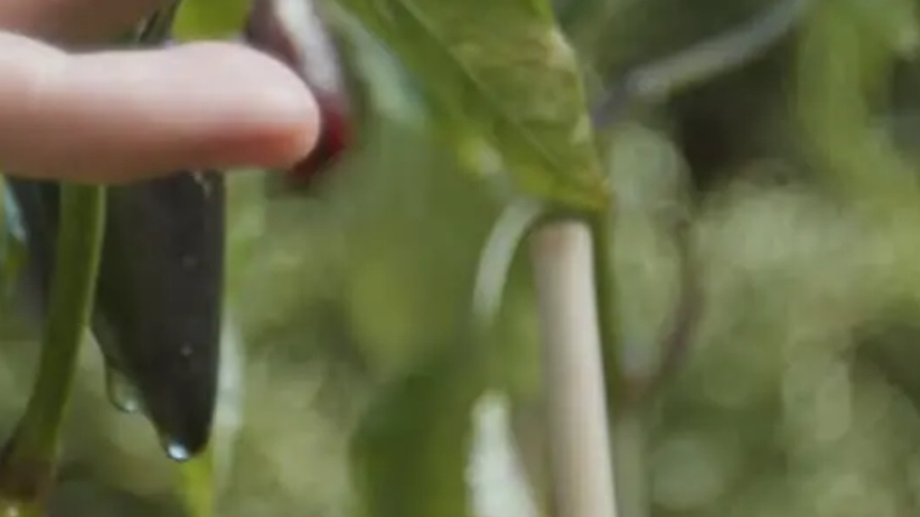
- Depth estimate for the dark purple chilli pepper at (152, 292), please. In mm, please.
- 379 millimetres
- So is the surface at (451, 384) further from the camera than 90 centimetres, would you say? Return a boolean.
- False
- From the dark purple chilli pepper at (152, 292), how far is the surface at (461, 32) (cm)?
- 5.1 centimetres
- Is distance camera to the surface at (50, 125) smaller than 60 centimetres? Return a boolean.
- True
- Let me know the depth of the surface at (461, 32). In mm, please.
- 360 millimetres
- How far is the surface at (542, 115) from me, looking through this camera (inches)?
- 14.2 inches
